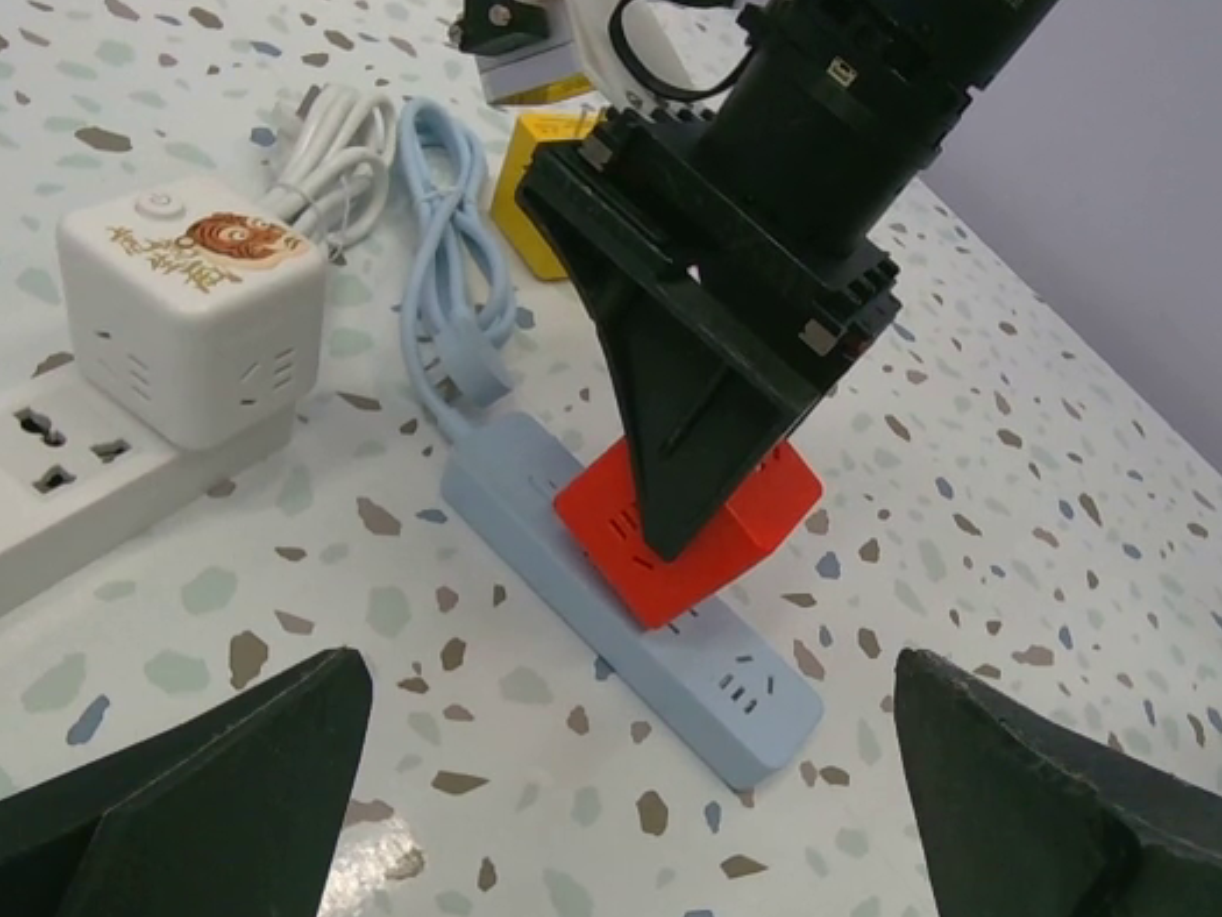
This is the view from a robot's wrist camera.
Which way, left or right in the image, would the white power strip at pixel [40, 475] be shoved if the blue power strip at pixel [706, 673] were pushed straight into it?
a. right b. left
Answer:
b
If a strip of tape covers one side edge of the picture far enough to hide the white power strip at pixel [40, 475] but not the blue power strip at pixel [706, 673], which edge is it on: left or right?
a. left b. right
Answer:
a
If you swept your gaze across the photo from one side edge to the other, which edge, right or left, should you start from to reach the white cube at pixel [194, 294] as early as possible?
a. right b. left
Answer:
b
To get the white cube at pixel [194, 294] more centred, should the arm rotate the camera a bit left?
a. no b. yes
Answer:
b
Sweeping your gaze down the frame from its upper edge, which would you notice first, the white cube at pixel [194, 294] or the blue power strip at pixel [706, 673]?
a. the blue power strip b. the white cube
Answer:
b
